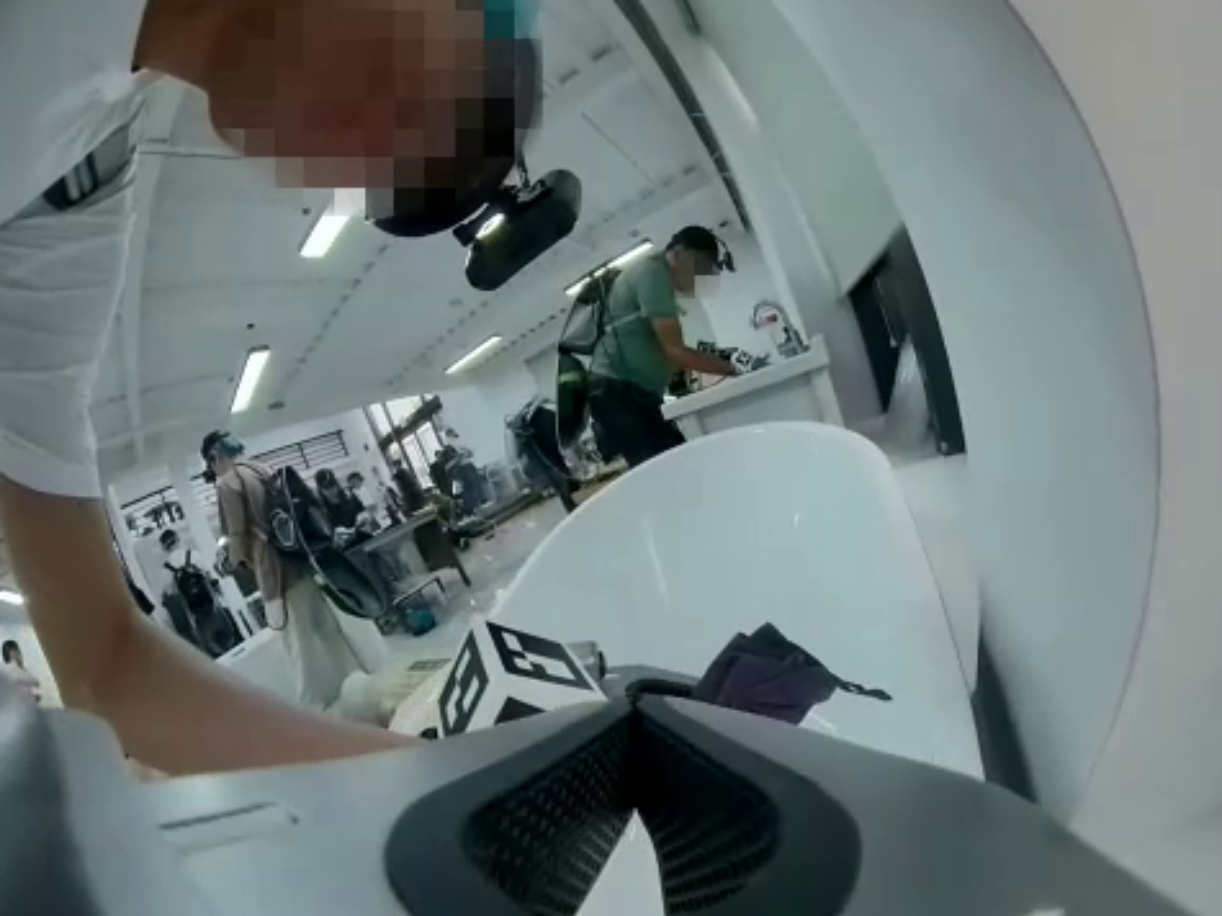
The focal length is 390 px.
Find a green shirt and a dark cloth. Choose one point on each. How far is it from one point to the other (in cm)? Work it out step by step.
Green shirt: at (639, 299), depth ≈ 140.5 cm
Dark cloth: at (629, 423), depth ≈ 158.6 cm
Difference across the image ≈ 46.3 cm
Depth difference = 158.6 - 140.5 = 18.1 cm
Total distance = √(difference across the image² + depth difference²) = √(46.3² + 18.1²) = 49.7 cm
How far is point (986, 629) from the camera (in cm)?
26.8
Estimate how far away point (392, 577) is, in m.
2.84
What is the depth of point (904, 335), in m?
1.12
